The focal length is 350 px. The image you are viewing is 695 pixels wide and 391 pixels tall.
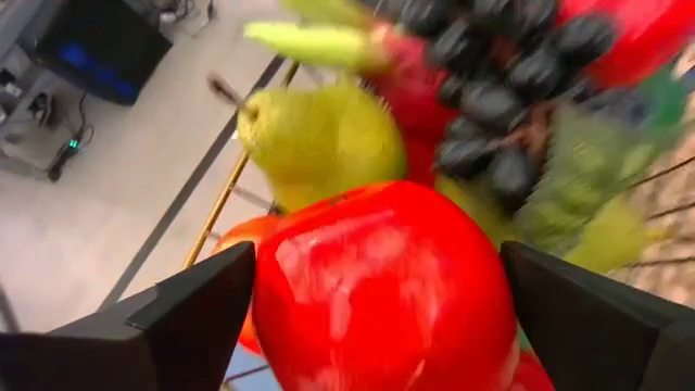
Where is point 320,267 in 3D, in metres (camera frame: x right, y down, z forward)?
(-0.007, 0.017, 0.086)

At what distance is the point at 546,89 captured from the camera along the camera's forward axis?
0.116 metres

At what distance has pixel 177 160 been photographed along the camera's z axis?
165.0cm

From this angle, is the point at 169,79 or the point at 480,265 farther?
the point at 169,79

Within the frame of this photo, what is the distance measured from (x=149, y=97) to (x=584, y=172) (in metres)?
2.212

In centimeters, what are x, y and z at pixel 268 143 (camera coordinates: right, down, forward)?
(-3.1, -2.1, 13.5)

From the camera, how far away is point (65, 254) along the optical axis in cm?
174.1

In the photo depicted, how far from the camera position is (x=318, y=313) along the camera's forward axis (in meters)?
0.082

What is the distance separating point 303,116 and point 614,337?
114 mm

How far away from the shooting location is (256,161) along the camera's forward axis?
0.469ft

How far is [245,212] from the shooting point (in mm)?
1379

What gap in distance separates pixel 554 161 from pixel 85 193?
2272mm

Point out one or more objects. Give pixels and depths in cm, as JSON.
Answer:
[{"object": "red apple", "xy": [387, 288], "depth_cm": 8.3}, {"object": "yellow-green pear", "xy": [315, 138], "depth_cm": 13.9}]

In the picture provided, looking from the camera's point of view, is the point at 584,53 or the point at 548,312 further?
the point at 584,53

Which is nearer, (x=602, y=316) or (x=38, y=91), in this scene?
(x=602, y=316)

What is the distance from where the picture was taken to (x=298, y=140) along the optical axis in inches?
5.36

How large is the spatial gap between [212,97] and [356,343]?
183.4cm

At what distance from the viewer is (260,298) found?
3.62 inches
